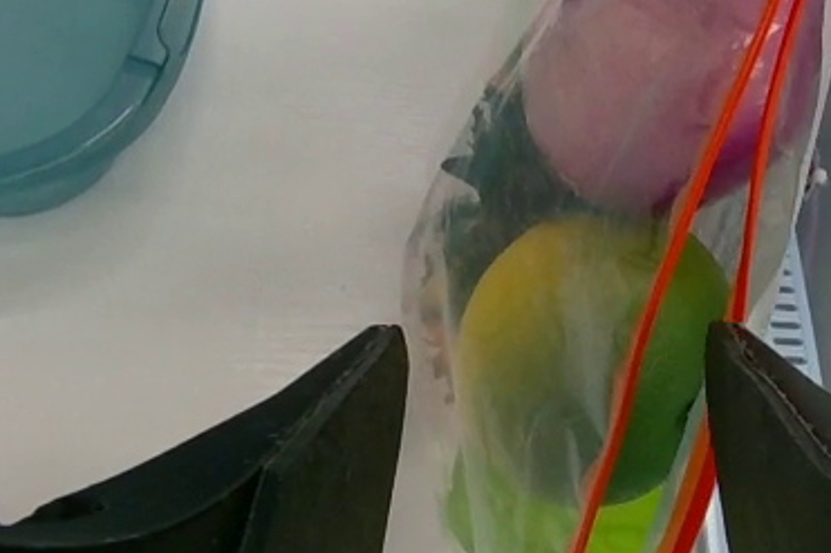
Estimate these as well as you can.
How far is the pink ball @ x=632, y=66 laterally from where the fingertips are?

Right by 1.6 centimetres.

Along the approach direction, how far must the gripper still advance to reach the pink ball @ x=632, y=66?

5.6 centimetres.

